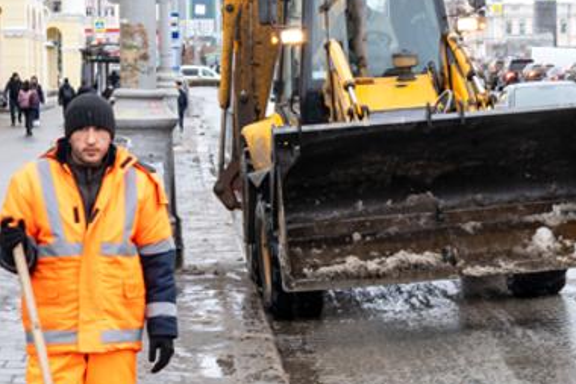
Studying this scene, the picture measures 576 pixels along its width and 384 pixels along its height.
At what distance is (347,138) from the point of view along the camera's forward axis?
487 inches

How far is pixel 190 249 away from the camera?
17.7 m

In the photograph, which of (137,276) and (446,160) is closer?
(137,276)

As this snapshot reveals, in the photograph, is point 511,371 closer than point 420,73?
Yes

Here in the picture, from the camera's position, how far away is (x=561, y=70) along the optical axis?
7055 cm

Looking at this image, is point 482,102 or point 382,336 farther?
point 482,102

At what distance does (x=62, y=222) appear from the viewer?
6.19 metres

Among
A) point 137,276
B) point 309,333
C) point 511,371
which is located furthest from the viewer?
point 309,333

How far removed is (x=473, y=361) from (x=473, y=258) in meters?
1.67

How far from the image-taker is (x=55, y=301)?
6.20 metres

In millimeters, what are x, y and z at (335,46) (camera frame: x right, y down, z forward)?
(376, -1144, 14045)

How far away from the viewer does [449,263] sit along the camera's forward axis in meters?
12.3

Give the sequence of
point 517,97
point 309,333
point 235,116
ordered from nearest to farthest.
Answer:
point 309,333 < point 235,116 < point 517,97

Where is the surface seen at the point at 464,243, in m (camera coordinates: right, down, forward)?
(1.24, 0.36, 12.49)

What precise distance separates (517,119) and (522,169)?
1.24ft

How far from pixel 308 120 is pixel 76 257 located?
26.8 ft

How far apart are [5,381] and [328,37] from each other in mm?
5061

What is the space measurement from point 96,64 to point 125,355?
62.7 m

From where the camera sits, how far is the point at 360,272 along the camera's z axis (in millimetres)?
12194

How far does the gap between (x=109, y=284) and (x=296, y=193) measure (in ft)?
20.6

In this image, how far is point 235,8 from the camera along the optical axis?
56.3ft

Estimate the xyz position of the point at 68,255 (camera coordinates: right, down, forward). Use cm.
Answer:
(-75, 22, 619)

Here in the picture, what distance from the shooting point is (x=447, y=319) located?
12.6 metres
